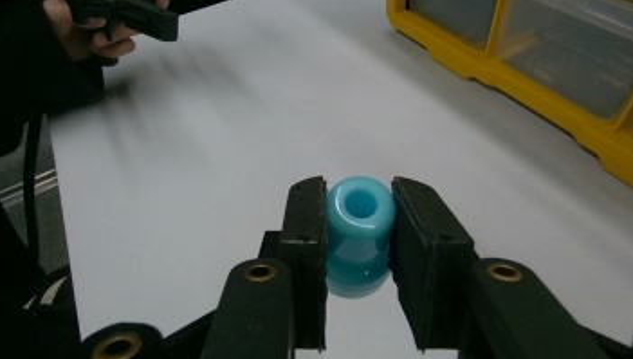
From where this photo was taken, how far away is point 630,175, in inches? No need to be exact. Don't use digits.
ten inches
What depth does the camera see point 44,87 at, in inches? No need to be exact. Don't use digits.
fourteen inches
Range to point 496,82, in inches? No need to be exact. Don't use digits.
thirteen inches
